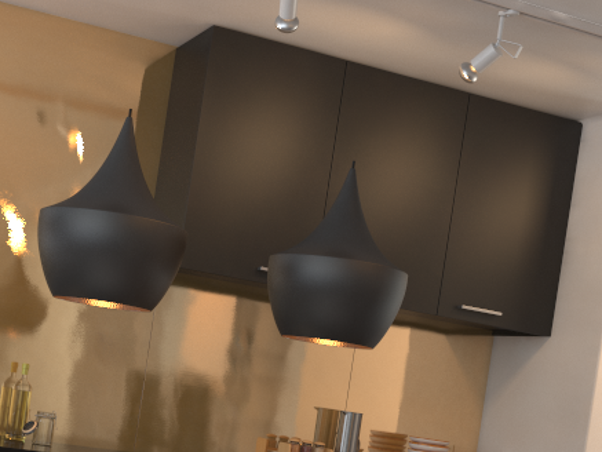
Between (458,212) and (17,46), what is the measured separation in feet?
7.08

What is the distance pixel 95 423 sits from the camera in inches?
217

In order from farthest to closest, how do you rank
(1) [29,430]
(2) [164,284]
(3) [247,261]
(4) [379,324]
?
(3) [247,261] → (1) [29,430] → (4) [379,324] → (2) [164,284]

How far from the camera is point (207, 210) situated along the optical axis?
17.5 feet

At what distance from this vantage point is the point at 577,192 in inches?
241

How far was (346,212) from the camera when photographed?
3.61 metres

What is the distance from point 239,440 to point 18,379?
44.2 inches

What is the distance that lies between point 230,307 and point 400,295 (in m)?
2.38

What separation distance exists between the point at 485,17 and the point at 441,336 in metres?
1.97

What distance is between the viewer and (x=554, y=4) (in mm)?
4685

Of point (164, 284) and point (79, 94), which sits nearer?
point (164, 284)

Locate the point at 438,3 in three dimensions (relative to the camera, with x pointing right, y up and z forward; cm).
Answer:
(51, 82, 482)

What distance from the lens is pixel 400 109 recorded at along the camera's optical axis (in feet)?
18.9

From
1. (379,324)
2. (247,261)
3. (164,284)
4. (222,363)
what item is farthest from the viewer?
(222,363)

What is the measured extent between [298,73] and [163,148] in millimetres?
714

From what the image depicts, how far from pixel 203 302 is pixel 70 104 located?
1097mm

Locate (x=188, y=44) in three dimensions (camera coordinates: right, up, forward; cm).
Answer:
(-52, 81, 567)

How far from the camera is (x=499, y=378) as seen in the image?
6354 mm

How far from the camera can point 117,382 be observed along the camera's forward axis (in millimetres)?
5574

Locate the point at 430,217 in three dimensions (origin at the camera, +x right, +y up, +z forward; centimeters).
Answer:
(60, 3, 580)

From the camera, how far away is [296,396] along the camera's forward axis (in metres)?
5.97

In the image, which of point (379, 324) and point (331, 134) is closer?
point (379, 324)

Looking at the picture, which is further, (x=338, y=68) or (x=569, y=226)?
(x=569, y=226)
